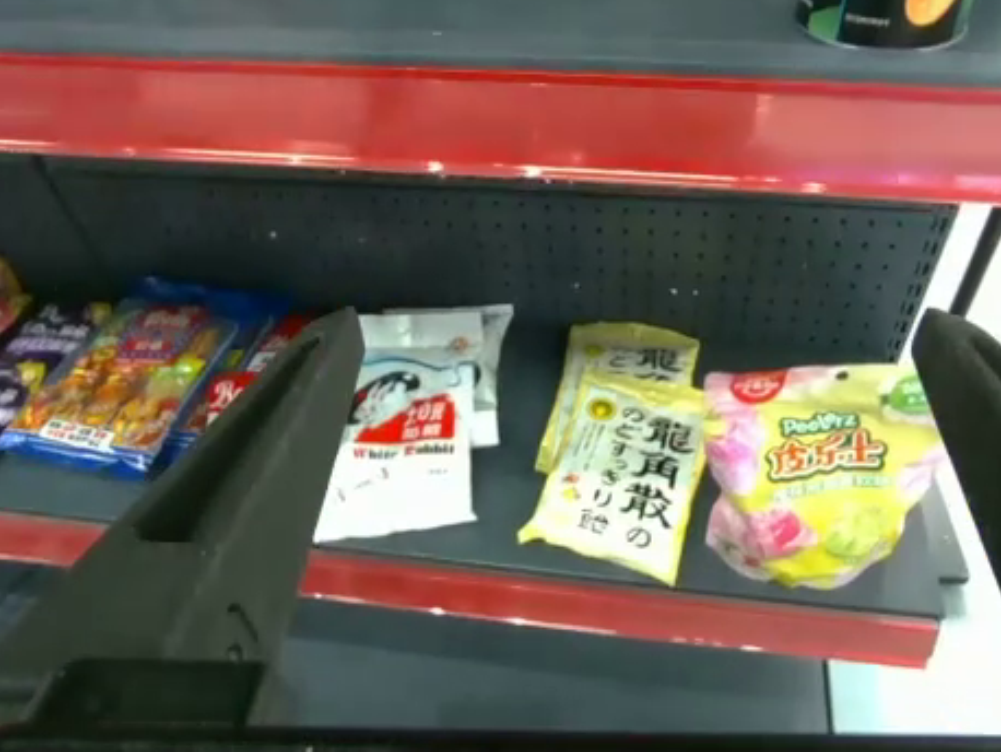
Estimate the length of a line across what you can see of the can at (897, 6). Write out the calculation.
Actual size ≈ 5.9 cm
Endpoints: (798, 6), (969, 6)
Size in the image = 969 - 798 = 171 px
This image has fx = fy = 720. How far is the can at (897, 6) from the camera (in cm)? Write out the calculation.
Depth = focal length · actual size / size in the image = 720 · 5.9 / 171 = 24.8 cm
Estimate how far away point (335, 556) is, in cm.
59.8
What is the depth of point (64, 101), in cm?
28.8
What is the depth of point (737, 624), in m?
0.581
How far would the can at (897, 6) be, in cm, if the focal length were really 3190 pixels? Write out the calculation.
Depth = focal length · actual size / size in the image = 3190 · 5.9 / 171 = 110.1 cm
